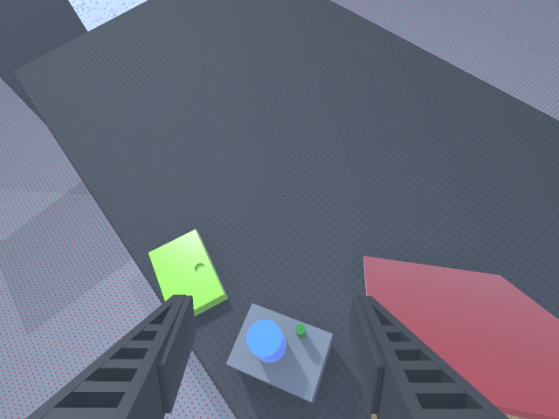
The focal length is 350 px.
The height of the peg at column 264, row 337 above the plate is 3.9 cm.
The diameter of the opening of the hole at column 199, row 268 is 1.2 cm.
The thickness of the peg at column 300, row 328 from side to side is 0.9 cm.
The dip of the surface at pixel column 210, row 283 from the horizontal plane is 0 degrees.
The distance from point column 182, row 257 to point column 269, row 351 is 18.7 cm.
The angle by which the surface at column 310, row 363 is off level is 0 degrees.
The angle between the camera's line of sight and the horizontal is 59 degrees.
